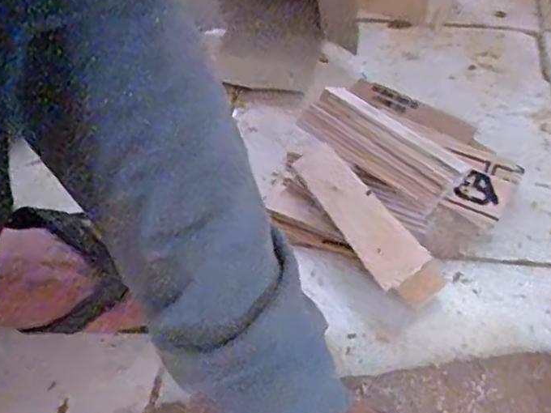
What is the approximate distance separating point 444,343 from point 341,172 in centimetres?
14.5

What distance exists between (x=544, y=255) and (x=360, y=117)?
18.1 cm

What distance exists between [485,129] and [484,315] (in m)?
0.197

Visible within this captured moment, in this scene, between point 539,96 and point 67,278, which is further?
point 539,96

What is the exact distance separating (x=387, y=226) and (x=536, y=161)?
0.190 metres

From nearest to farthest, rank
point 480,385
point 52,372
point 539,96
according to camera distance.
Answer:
1. point 480,385
2. point 52,372
3. point 539,96

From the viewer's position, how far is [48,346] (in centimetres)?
41.5

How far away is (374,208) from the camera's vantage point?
428 mm

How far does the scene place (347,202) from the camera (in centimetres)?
43.0

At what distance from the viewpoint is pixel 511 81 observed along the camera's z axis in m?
0.592

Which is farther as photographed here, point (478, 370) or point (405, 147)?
point (405, 147)

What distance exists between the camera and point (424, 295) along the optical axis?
436mm

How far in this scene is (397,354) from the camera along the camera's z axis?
0.410m

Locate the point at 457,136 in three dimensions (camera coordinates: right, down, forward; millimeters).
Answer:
(160, -61, 525)

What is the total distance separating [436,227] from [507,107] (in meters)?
0.185

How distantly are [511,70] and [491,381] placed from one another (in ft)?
1.152

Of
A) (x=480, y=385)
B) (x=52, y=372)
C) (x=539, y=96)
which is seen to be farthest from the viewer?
(x=539, y=96)

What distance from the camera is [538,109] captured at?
567 millimetres

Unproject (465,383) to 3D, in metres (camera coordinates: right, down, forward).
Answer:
(0.122, 0.114, 0.372)

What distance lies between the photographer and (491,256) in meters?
0.460

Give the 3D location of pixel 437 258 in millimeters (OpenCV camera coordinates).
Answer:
(125, 40, 452)

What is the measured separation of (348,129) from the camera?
0.452m

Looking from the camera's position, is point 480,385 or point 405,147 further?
point 405,147
